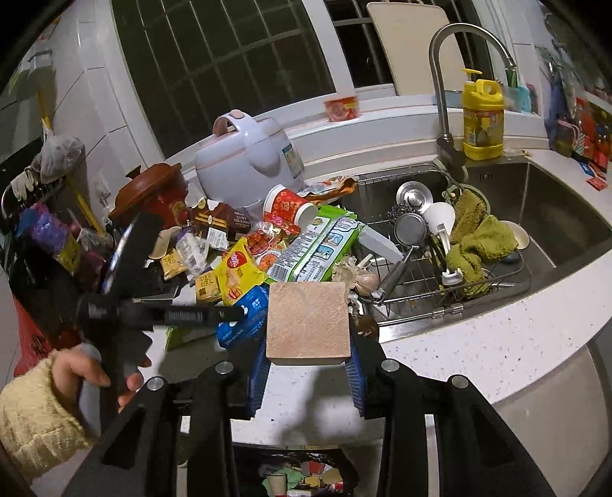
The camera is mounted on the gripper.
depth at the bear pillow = Not in view.
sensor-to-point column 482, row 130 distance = 39 cm.
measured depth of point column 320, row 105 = 56 cm.
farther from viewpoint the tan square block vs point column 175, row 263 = Point column 175, row 263.
